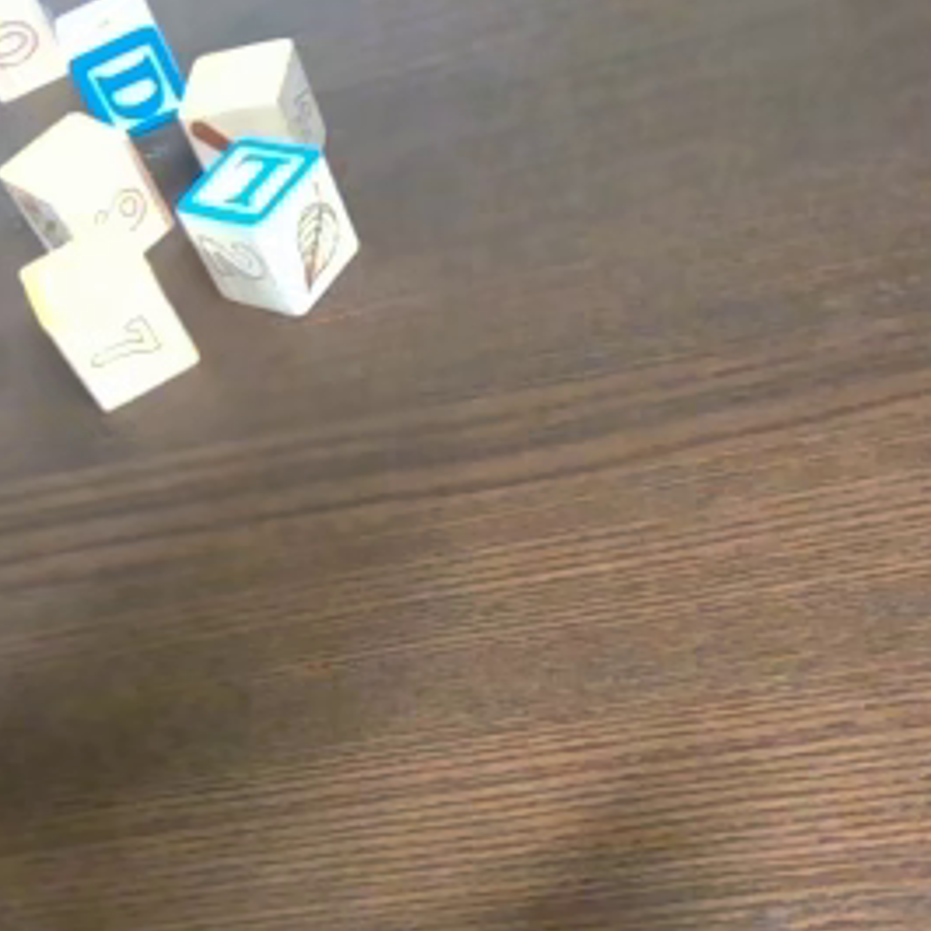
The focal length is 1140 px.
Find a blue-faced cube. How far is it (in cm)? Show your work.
Position in the image: (127, 75)
Edge pixels: (79, 87), (164, 46)
Size in the image = √((164 − 79)² + (87 − 46)²) = 94 px
True size ≈ 3.0 cm
Distance from the camera = focal length × true size ÷ size in the image = 1140 × 3.0 ÷ 94 = 36.4 cm
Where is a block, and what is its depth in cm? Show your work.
Position in the image: (257, 211)
Edge pixels: (230, 150), (313, 300)
Size in the image = √((313 − 230)² + (300 − 150)²) = 171 px
True size ≈ 4.4 cm
Distance from the camera = focal length × true size ÷ size in the image = 1140 × 4.4 ÷ 171 = 29.3 cm
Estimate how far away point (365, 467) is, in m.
0.27
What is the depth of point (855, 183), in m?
0.28
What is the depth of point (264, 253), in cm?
28.7
